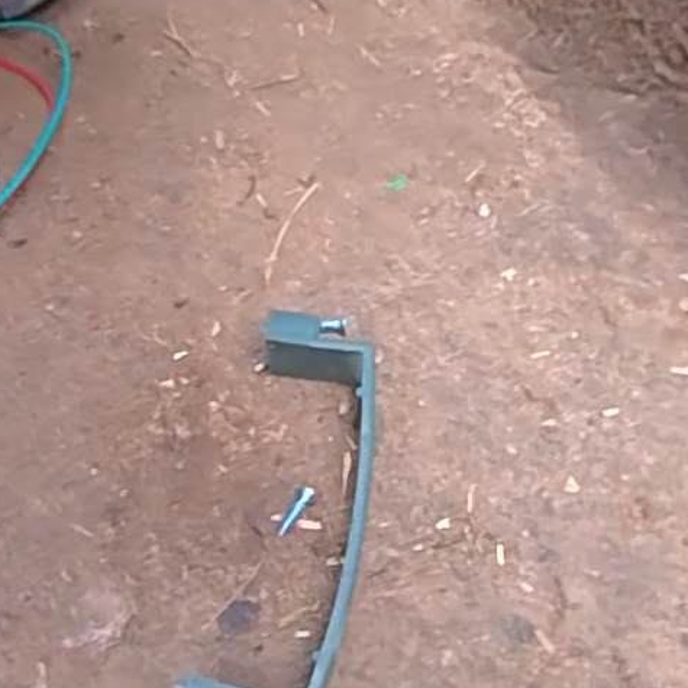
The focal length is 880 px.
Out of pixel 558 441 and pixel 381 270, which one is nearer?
pixel 558 441

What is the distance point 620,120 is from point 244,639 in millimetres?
216

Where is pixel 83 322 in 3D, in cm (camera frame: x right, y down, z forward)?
(-8.4, -0.7, 27.7)

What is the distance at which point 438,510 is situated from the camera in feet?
0.81

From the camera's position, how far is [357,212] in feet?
1.01

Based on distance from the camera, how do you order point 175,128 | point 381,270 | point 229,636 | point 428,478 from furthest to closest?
point 175,128 → point 381,270 → point 428,478 → point 229,636

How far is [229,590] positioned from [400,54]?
214 mm

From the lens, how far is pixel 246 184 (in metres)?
0.31

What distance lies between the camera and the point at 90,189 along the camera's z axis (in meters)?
0.31

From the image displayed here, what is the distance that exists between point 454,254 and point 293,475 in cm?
9.6

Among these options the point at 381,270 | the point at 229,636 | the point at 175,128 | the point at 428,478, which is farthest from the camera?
the point at 175,128

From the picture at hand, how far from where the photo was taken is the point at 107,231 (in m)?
0.30

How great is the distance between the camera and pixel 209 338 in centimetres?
27.5

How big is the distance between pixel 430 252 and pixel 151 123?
0.12 metres

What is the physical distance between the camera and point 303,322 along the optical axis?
0.26 metres

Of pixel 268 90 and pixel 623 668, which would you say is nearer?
pixel 623 668

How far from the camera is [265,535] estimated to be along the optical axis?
238 mm

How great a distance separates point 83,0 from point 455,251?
187 mm

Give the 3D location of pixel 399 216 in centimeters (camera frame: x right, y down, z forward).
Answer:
(1.8, -4.3, 30.6)

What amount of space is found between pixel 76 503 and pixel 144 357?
0.169ft

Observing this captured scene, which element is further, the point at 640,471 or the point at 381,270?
the point at 381,270

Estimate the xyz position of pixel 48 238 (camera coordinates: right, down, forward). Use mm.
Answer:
(-100, -35, 294)

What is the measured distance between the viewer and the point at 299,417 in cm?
26.3
